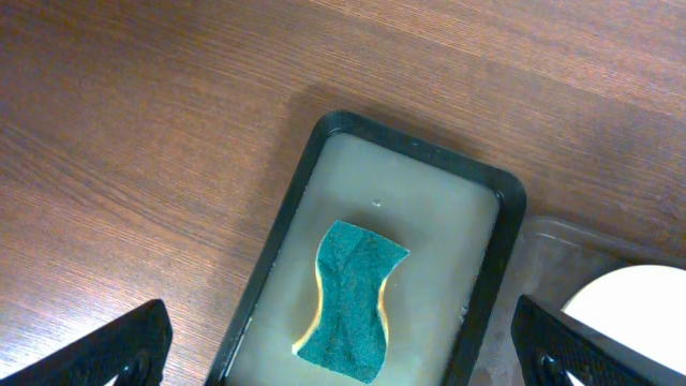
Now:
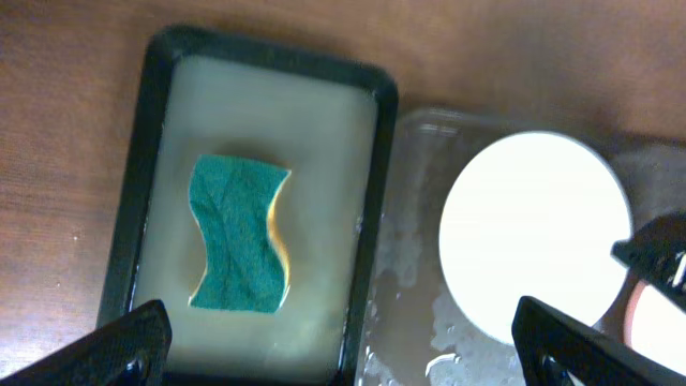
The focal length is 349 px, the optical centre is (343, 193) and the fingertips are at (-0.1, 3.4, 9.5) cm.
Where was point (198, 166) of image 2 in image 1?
[332, 229]
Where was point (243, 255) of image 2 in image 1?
[353, 320]
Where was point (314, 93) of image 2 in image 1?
[442, 185]
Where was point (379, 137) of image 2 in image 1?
[499, 237]
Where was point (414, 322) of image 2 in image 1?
out of view
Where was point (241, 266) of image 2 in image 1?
[348, 330]
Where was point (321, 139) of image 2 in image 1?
[440, 228]
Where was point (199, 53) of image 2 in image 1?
[351, 132]
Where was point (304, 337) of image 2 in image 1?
out of view
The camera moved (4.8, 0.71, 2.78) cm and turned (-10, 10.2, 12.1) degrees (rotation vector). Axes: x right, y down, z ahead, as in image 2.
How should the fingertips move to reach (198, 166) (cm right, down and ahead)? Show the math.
Match in image 1: (332, 229)
Lens distortion: small
Corrected for the turn = (332, 229) rotated by (10, -10.2, -12.1) degrees = (271, 177)
Shift in x = 271 - 198 = 73 px
Pixels from centre = 271 - 343 = -72 px
Depth = (focal length * move right - pixels from centre * move ahead) / shift = (349 * 4.8 - (-72) * 2.78) / 73 = (1675.2 - (-200.16)) / 73 = 1875.36 / 73 = 25.7 cm
Right of the camera = (x - centre x) * depth / focal length = (198 - 343) * 25.7 / 349 = -10.7 cm
Down from the camera = (y - centre y) * depth / focal length = (166 - 193) * 25.7 / 349 = -2.0 cm
Offset = (right, down, depth) - fingertips = (-10.7, -2.0, 25.7) - (-0.1, 3.4, 9.5) = (-10.6, -5.4, 16.2) cm
Between the fingers? no
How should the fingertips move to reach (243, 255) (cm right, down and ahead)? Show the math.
Match in image 1: (353, 320)
Lens distortion: small
Corrected for the turn = (353, 320) rotated by (10, -10.2, -12.1) degrees = (311, 257)
Shift in x = 311 - 243 = 68 px
Pixels from centre = 311 - 343 = -32 px
Depth = (focal length * move right - pixels from centre * move ahead) / shift = (349 * 4.8 - (-32) * 2.78) / 68 = (1675.2 - (-88.96)) / 68 = 1764.16 / 68 = 25.9 cm
Right of the camera = (x - centre x) * depth / focal length = (243 - 343) * 25.9 / 349 = -7.4 cm
Down from the camera = (y - centre y) * depth / focal length = (255 - 193) * 25.9 / 349 = 4.6 cm
Offset = (right, down, depth) - fingertips = (-7.4, 4.6, 25.9) - (-0.1, 3.4, 9.5) = (-7.3, 1.2, 16.4) cm
Between the fingers? no
